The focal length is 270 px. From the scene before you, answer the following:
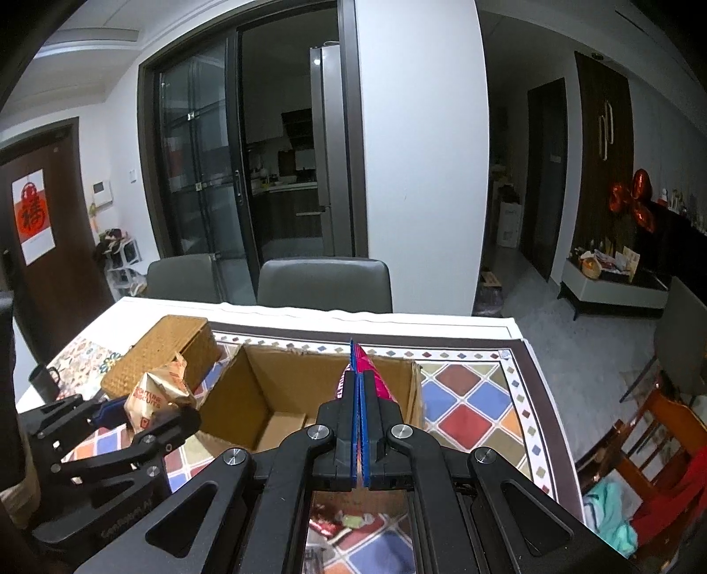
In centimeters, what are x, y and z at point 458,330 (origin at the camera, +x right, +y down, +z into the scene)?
(23.0, 5.9, 59.1)

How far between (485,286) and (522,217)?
183.5 centimetres

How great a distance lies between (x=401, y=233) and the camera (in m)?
1.303

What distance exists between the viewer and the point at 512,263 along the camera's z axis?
104.55 inches

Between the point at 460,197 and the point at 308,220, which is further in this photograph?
the point at 308,220

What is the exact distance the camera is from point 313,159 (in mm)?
3219

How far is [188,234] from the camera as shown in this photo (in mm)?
1640

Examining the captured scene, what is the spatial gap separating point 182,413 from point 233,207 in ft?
5.478

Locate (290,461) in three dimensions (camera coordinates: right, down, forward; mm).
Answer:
(-18, 43, 64)

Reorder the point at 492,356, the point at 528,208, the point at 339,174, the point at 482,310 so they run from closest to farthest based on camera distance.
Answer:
1. the point at 492,356
2. the point at 339,174
3. the point at 482,310
4. the point at 528,208

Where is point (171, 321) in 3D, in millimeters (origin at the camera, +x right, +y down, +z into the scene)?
(-416, 39, 505)

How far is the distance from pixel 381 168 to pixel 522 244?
2612mm

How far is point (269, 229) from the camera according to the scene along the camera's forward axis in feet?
11.150

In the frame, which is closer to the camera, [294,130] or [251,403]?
[251,403]

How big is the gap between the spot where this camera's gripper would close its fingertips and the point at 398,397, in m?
0.231

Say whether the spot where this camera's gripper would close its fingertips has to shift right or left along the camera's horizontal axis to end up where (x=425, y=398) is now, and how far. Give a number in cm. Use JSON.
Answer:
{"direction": "right", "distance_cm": 11.3}

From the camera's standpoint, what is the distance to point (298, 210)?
3.266 meters

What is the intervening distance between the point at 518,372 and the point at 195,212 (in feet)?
6.361

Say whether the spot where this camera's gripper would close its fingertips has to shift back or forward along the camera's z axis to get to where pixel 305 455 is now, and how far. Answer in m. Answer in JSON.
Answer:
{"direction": "back", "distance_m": 0.063}

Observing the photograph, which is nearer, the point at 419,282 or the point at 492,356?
the point at 492,356

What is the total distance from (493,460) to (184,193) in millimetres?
2031

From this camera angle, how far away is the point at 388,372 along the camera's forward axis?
0.316 m

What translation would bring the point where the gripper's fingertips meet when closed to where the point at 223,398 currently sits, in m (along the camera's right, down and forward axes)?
(-0.164, 0.078, 0.160)

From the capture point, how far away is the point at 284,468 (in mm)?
61

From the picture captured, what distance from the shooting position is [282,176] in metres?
3.393

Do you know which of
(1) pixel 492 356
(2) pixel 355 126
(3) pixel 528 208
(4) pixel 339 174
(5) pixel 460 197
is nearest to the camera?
(1) pixel 492 356

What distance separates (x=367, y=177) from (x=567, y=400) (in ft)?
5.203
